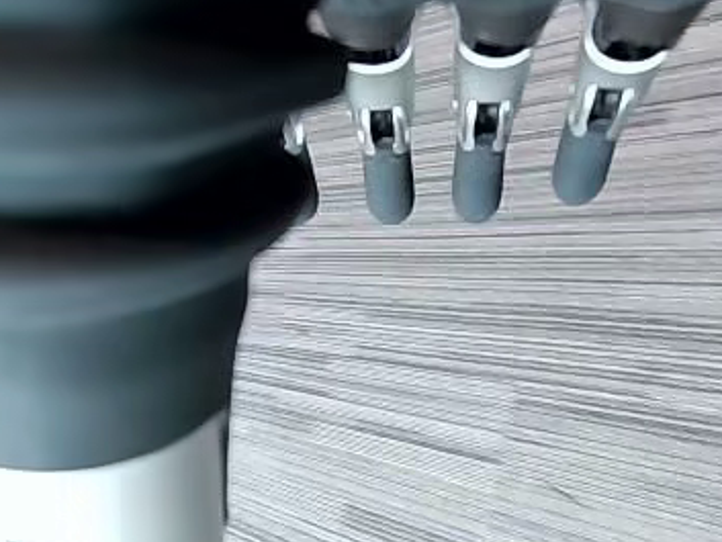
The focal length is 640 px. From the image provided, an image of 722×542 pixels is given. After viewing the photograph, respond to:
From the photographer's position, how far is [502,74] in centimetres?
14.4

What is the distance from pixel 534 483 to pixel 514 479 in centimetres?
2.4

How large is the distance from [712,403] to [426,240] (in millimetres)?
413

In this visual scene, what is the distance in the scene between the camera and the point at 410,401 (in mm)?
809

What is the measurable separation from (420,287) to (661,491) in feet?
1.274

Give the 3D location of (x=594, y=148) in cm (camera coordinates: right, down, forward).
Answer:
(6.1, -3.2, 17.4)

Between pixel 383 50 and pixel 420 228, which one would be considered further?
pixel 420 228

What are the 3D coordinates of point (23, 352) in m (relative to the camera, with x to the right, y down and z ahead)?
(-0.030, 0.007, 0.056)

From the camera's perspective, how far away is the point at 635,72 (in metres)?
0.137

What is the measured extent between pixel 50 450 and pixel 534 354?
28.05 inches

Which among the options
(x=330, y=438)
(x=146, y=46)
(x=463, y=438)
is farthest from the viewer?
(x=330, y=438)

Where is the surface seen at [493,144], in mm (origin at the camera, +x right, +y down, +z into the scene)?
(33, -31, 163)

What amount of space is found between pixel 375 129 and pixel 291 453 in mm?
787

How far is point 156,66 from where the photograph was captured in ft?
0.150

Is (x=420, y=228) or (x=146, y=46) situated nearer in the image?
(x=146, y=46)

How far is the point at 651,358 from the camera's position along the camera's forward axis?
65.5 cm

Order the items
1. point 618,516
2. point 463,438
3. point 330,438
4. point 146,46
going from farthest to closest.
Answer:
point 330,438 > point 463,438 > point 618,516 > point 146,46

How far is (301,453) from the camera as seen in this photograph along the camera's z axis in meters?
0.881

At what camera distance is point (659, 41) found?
122mm

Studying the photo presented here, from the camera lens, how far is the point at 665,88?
753mm

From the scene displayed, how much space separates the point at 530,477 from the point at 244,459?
451 mm

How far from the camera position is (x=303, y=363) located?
946 millimetres

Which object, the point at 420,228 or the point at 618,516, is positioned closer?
the point at 618,516
